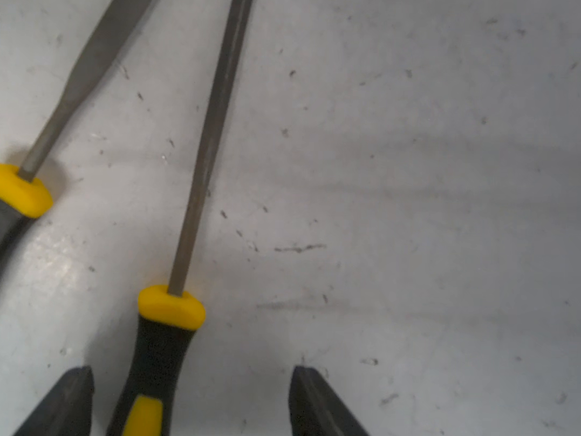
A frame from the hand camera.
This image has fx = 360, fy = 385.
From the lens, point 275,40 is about 9.0 centimetres away.
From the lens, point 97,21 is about 7.6 centimetres away.
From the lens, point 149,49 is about 8.1 centimetres away.
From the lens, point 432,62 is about 10.3 centimetres away.
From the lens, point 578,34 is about 11.3 centimetres away.
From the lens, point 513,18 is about 10.7 centimetres away.
